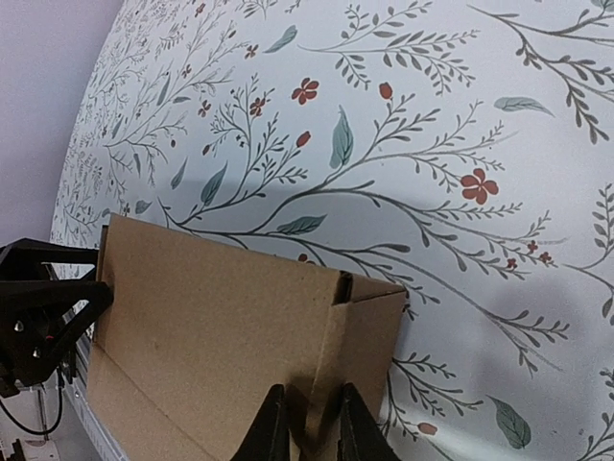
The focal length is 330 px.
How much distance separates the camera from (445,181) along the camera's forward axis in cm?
12.2

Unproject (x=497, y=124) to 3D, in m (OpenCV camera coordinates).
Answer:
(0.075, -0.041, 0.111)

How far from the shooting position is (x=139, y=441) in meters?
0.136

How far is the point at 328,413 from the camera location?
8.6cm

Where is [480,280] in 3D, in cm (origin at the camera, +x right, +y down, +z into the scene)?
(6.4, 2.0, 11.0)

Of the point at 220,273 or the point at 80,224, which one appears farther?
the point at 80,224

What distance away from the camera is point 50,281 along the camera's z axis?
0.149m

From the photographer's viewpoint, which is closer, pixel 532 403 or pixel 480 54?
pixel 532 403

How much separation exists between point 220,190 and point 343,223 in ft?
0.298

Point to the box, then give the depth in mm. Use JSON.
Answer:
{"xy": [211, 327], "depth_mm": 116}

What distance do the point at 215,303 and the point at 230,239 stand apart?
7.5 centimetres

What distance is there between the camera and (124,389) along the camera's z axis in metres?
0.153

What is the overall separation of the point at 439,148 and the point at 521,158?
34 millimetres

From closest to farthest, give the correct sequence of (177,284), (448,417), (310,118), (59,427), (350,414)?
1. (350,414)
2. (448,417)
3. (177,284)
4. (310,118)
5. (59,427)

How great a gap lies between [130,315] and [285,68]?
16.7 cm

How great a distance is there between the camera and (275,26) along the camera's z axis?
0.191m

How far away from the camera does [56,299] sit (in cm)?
14.7

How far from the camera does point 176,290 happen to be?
0.132 m
